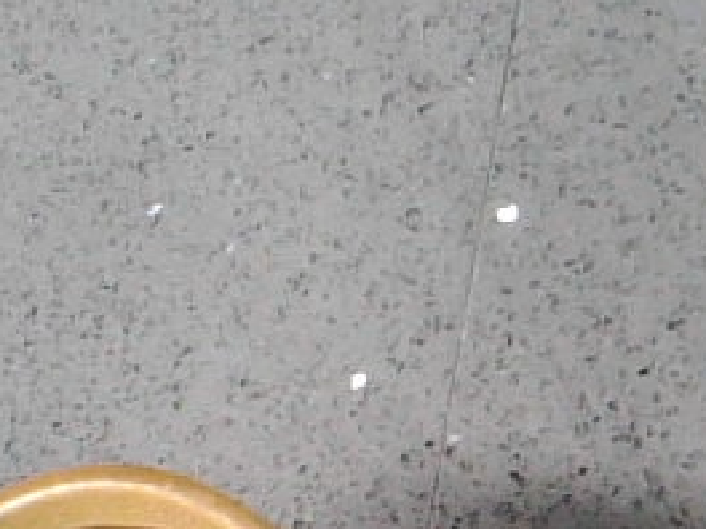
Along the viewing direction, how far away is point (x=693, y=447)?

11.3 inches.

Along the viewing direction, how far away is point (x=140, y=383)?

13.6 inches.

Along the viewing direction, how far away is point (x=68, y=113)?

15.6 inches.

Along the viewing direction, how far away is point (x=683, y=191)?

12.3 inches.

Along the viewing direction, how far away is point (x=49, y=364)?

14.1 inches.

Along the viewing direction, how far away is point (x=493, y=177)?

13.1 inches.

